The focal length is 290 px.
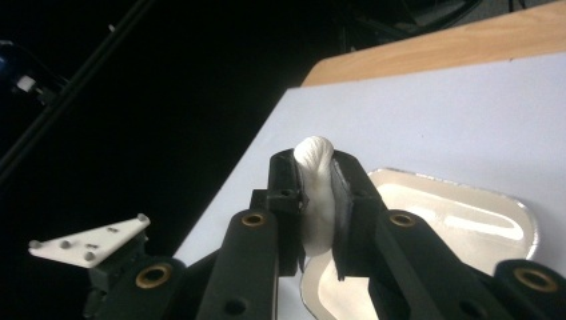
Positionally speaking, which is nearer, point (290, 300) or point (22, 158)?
point (290, 300)

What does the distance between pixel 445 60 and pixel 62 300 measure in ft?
4.042

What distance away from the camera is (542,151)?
21.3 cm

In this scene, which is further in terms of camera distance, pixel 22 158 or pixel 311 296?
pixel 22 158

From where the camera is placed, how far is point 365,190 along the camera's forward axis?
82 millimetres

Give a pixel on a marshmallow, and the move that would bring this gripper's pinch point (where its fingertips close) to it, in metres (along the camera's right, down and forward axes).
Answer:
[314, 194], offset (0.002, 0.005, -0.018)

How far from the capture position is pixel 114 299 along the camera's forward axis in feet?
0.167

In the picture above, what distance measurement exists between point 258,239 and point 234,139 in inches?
41.74

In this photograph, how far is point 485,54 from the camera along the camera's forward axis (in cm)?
32.1

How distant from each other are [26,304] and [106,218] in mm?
334

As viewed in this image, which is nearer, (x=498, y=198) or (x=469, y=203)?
(x=498, y=198)

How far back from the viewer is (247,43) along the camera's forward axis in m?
1.085

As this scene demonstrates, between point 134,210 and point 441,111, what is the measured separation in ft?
3.281

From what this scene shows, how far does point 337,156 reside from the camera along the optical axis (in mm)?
110

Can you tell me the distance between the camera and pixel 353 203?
7.8 centimetres

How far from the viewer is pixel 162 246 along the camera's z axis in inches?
41.40

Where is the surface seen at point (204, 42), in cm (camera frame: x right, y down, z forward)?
(-27.5, -41.7, 102.4)

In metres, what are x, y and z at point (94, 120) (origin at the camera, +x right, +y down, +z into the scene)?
(-0.607, -0.126, 0.928)
